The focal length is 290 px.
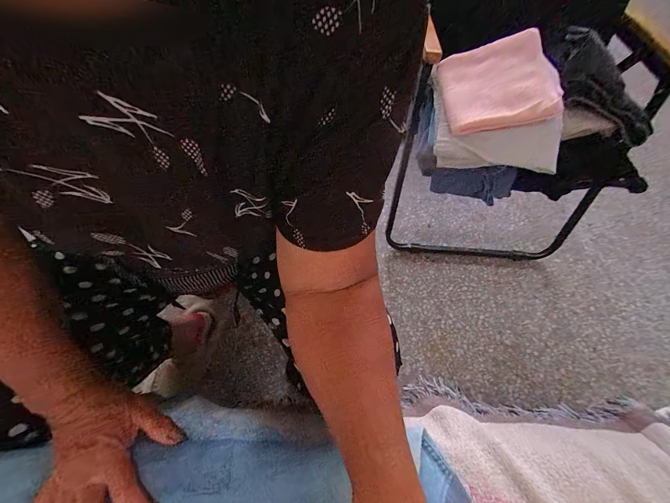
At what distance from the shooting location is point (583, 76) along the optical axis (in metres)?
0.536

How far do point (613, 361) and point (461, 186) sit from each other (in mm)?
678

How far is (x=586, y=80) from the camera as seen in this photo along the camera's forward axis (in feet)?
1.727

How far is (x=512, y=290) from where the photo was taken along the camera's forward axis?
84.5 cm

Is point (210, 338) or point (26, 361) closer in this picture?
point (26, 361)

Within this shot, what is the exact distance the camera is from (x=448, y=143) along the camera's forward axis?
524mm

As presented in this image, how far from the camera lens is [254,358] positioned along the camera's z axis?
2.380 feet

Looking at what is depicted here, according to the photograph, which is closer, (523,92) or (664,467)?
(664,467)

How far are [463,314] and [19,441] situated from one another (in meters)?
0.866

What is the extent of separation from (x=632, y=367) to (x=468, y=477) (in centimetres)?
80.4

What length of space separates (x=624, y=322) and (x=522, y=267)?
11.54 inches

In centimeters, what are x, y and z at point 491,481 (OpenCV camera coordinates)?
(16.2, 23.7, 30.1)

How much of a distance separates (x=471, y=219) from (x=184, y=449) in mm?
952

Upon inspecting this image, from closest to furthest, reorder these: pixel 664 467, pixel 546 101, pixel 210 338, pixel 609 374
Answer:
pixel 664 467
pixel 546 101
pixel 210 338
pixel 609 374

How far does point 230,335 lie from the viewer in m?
0.720

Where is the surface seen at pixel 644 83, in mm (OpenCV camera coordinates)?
(691, -374, 650)

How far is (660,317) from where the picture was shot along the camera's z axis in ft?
2.739

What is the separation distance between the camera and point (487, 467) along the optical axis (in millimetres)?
310

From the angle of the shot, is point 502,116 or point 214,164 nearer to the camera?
point 214,164

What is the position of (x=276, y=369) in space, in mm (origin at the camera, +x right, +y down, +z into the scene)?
(-146, 295, 732)

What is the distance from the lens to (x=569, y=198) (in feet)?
3.296

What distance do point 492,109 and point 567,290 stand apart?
0.647m

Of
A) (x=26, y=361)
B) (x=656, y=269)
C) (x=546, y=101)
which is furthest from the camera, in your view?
(x=656, y=269)
